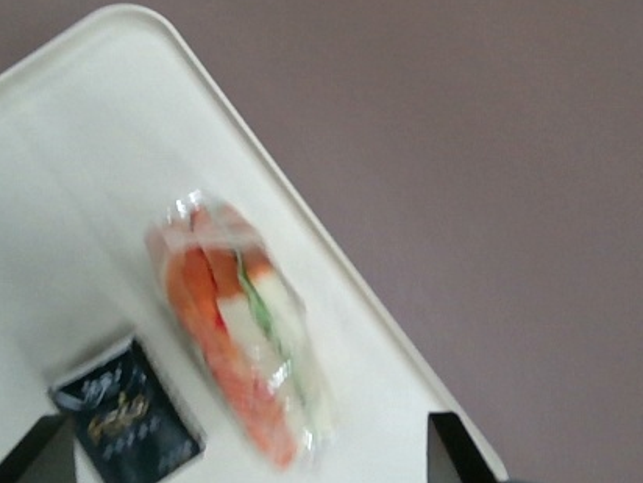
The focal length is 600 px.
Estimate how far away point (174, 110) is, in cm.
35.7
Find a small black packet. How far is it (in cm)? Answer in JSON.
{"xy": [130, 419], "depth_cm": 31.0}
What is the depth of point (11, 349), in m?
0.34
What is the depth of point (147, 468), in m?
0.31
